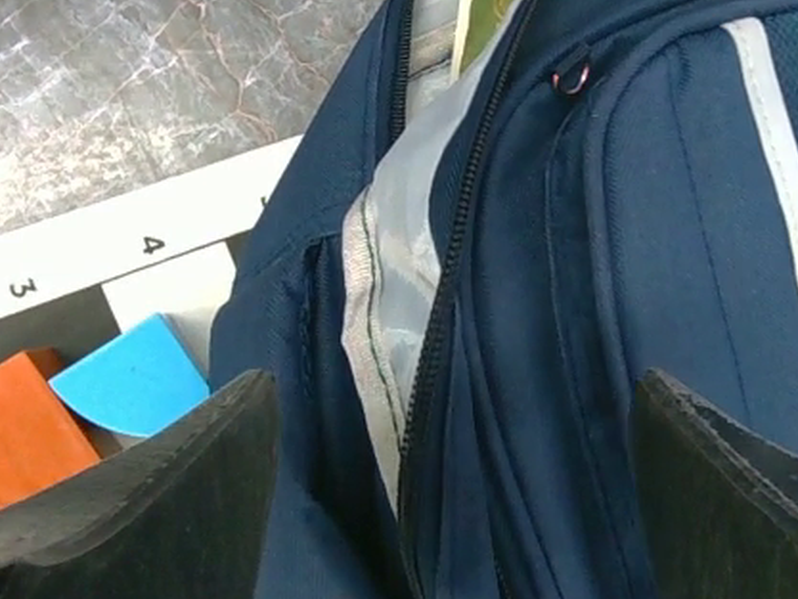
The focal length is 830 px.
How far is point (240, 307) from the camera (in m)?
0.203
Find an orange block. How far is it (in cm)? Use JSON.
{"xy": [0, 433], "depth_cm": 20.4}
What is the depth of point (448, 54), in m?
0.239
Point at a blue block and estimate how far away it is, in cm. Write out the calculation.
Location: (134, 376)
Edges: (82, 418), (189, 352)
Size in the image = √((189 - 82)² + (418 - 352)²) = 126 px
Actual size ≈ 3.1 cm
Depth = focal length × actual size / size in the image = 830 × 3.1 / 126 = 20.4 cm
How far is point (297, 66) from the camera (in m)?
0.256
